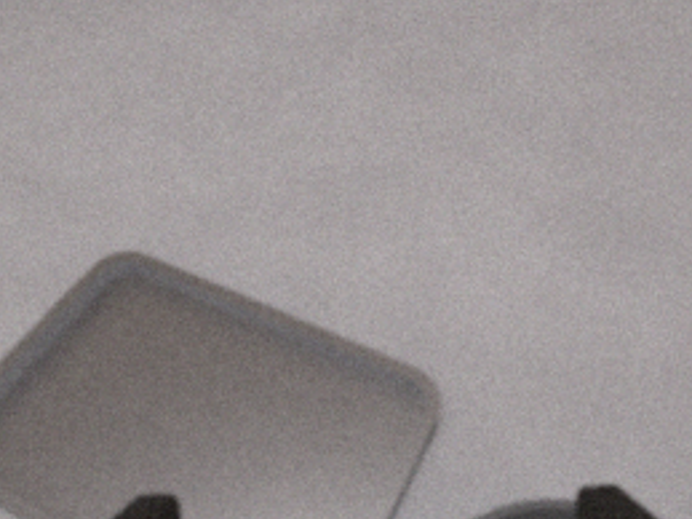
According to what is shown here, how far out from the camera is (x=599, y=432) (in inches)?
9.54

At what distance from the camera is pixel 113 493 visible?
9.32 inches

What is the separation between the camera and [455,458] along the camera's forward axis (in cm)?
23.9

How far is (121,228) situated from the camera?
0.32 metres

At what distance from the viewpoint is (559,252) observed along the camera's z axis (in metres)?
0.30

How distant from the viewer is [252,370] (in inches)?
10.42

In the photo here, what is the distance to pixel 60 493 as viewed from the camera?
0.781 ft

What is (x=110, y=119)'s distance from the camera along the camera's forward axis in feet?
1.23
